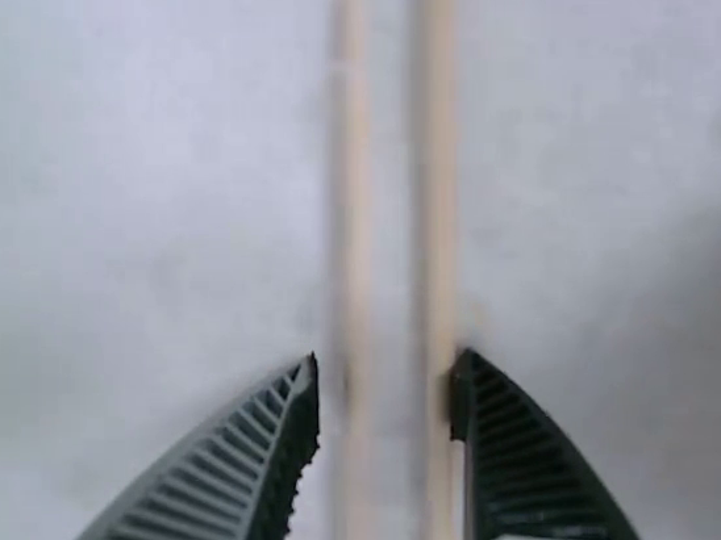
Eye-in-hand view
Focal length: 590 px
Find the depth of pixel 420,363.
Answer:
127 mm
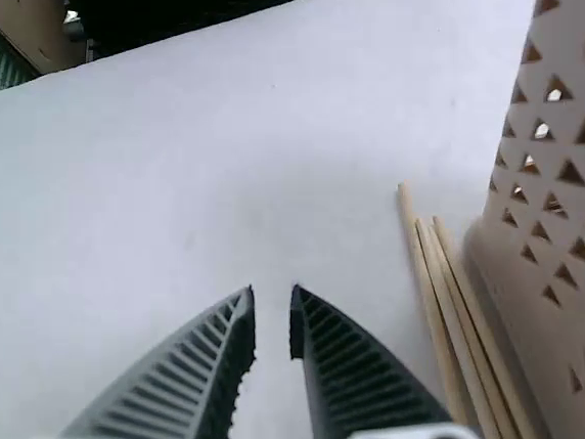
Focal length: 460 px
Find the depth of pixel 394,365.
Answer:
96 mm
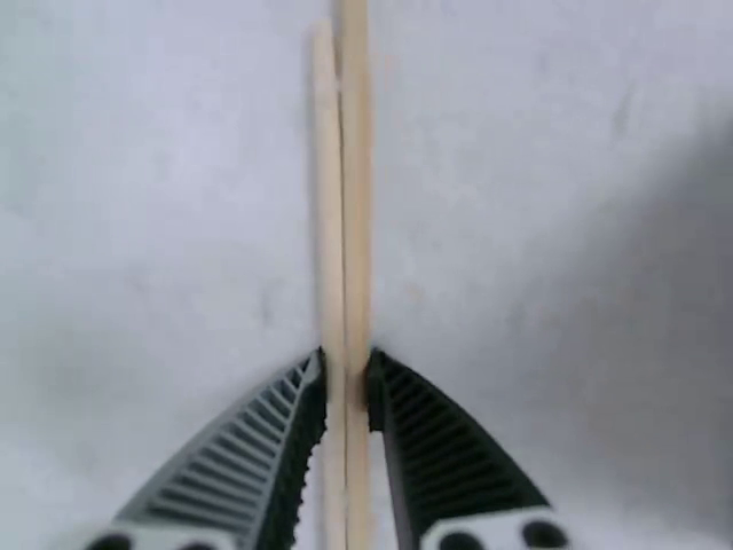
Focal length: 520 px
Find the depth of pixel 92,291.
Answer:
126 mm
